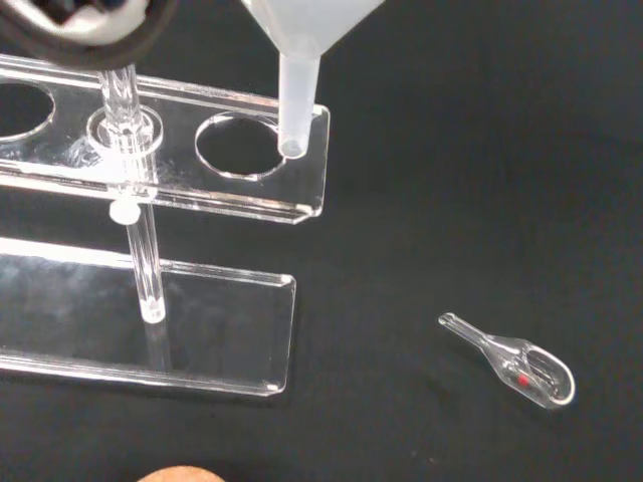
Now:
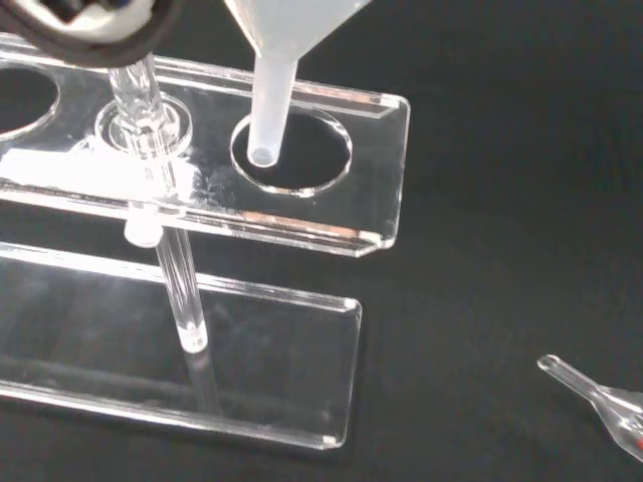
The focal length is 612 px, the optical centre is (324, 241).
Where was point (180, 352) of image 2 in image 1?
[141, 323]
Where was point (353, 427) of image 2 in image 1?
[291, 377]
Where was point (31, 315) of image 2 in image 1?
[5, 297]
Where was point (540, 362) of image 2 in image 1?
[440, 319]
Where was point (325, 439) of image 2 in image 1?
[268, 387]
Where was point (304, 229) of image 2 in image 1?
[255, 203]
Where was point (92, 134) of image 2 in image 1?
[85, 134]
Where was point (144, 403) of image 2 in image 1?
[111, 366]
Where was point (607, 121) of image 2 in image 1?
[495, 125]
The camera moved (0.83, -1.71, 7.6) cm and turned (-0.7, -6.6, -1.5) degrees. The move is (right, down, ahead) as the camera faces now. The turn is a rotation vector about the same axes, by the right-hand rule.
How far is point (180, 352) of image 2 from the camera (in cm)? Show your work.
Match in image 1: (141, 323)
Lens distortion: small
With the camera's turn undone = (141, 323) rotated by (0.7, 6.6, 1.5) degrees = (214, 310)
Shift in y = 310 - 352 = -42 px
Pixels from centre = 310 - 241 = 69 px
Depth = (focal length * move down - pixels from centre * move ahead) / shift = (612 * (-1.71) - 69 * 7.6) / (-42) = (-1046.52 - 524.4) / (-42) = -1570.92 / (-42) = 37.4 cm
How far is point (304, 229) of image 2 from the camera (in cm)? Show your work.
Match in image 1: (255, 203)
Lens distortion: small
With the camera's turn undone = (255, 203) rotated by (0.7, 6.6, 1.5) degrees = (327, 195)
Shift in y = 195 - 229 = -34 px
Pixels from centre = 195 - 241 = -46 px
Depth = (focal length * move down - pixels from centre * move ahead) / shift = (612 * (-1.71) - (-46) * 7.6) / (-34) = (-1046.52 - (-349.6)) / (-34) = -696.92 / (-34) = 20.5 cm
